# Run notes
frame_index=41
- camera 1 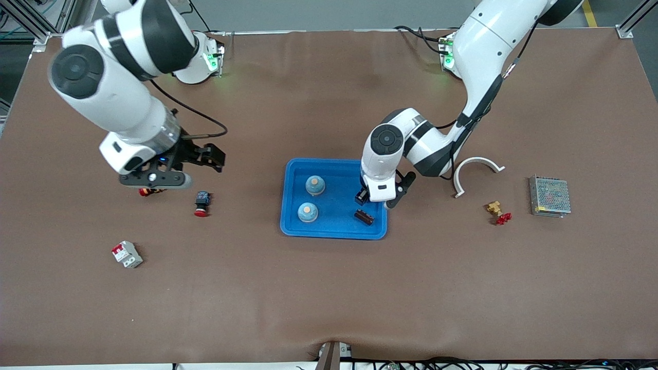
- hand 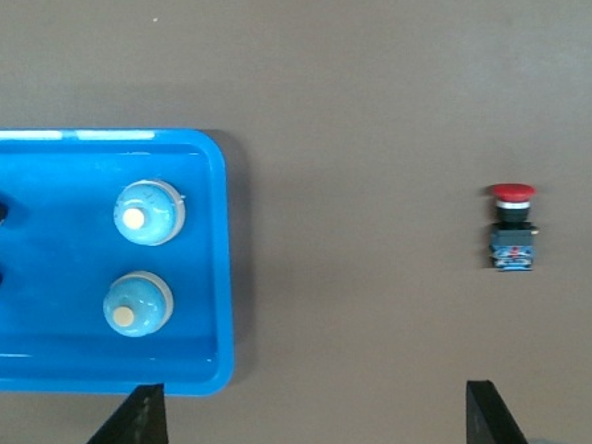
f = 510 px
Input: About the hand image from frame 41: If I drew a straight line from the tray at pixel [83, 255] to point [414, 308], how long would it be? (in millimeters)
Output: roughly 338 mm
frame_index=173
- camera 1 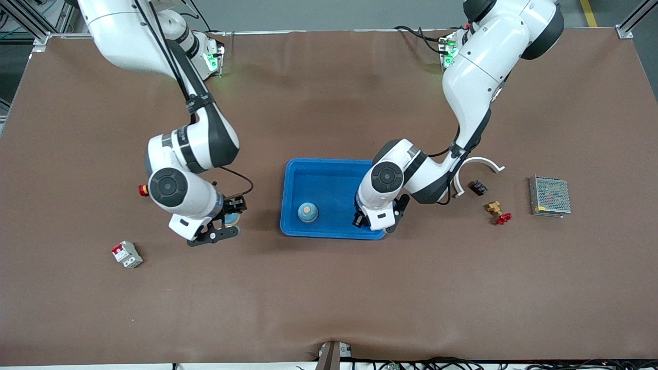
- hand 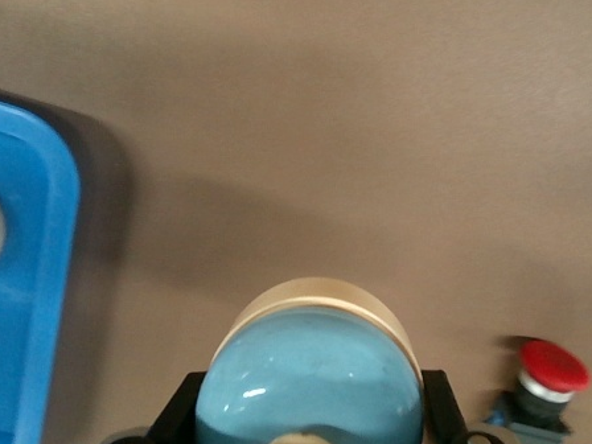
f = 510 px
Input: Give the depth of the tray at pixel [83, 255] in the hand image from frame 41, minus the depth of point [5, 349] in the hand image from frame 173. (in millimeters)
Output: 220 mm
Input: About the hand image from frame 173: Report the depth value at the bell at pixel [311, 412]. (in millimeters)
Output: roughly 117 mm
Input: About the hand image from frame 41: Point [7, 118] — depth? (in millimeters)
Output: roughly 531 mm
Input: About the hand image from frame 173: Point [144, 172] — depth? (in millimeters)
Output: roughly 285 mm
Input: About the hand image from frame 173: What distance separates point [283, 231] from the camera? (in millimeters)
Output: roughly 285 mm
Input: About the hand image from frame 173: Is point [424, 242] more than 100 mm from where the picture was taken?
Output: yes
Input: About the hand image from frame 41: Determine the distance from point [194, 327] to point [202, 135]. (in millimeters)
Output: roughly 199 mm
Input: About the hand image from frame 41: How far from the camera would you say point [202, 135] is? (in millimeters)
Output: roughly 470 mm
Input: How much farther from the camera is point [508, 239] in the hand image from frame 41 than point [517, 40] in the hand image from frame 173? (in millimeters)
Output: 203 mm
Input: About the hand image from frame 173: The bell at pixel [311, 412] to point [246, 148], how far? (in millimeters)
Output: roughly 180 mm
